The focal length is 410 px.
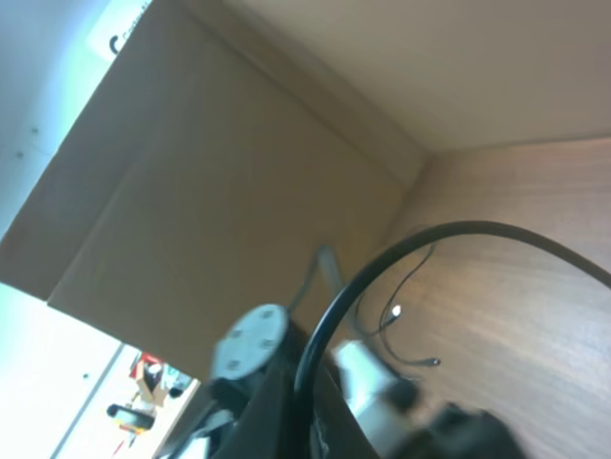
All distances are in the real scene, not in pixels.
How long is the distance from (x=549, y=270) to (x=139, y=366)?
6.867ft

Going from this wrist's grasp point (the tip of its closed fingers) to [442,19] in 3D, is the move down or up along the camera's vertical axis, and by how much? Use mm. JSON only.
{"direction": "up", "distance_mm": 358}

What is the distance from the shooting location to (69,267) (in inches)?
34.83

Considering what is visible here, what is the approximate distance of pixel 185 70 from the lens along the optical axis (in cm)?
88.9

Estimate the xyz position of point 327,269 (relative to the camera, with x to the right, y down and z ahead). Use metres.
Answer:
(0.055, 0.100, 1.037)

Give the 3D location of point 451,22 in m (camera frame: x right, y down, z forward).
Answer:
(0.223, -0.317, 0.631)

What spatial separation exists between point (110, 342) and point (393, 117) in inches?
79.30

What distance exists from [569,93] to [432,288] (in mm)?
406

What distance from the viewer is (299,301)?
1.03 metres

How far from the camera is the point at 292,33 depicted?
917mm

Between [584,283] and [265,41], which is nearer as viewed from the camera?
[584,283]

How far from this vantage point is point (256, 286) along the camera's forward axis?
99.1 centimetres

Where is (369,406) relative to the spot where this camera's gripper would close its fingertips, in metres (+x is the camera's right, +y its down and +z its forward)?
(0.029, 0.042, 0.084)

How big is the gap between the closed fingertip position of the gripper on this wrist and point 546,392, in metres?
0.57

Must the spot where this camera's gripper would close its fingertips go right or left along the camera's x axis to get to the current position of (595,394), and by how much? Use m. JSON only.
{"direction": "right", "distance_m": 0.347}

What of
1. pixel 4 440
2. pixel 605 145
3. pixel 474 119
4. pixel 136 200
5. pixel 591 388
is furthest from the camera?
pixel 4 440

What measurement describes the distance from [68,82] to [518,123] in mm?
2020

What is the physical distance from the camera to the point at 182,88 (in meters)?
0.89

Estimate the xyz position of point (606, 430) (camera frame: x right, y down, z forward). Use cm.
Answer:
(33.9, 22.6, 46.5)

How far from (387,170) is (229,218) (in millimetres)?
418

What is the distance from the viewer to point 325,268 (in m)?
1.04

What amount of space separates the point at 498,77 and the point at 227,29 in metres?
0.57

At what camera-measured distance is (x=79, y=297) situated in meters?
0.90

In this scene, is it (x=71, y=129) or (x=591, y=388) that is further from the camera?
(x=71, y=129)

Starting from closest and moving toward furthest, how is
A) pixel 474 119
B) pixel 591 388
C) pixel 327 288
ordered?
1. pixel 591 388
2. pixel 474 119
3. pixel 327 288

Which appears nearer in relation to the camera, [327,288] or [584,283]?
[584,283]

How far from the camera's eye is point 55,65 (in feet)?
6.34
